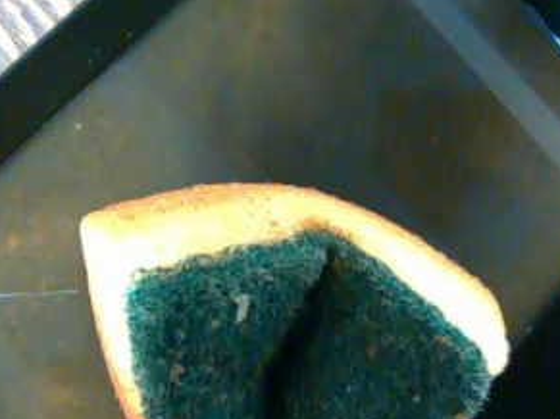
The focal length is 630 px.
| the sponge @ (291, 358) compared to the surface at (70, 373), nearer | The sponge @ (291, 358). |
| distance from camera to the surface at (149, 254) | 3 inches. |
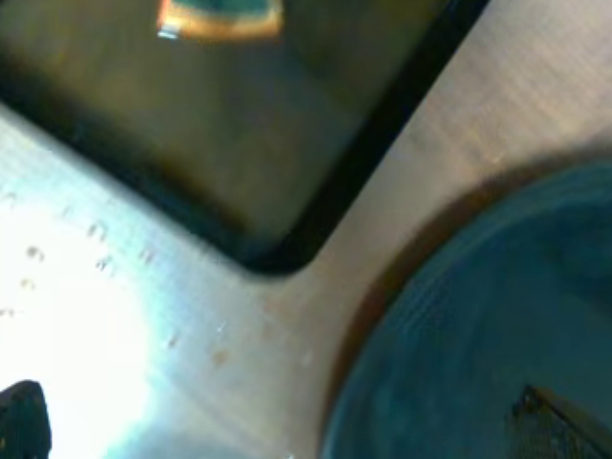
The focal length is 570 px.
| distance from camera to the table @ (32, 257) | 10 inches. |
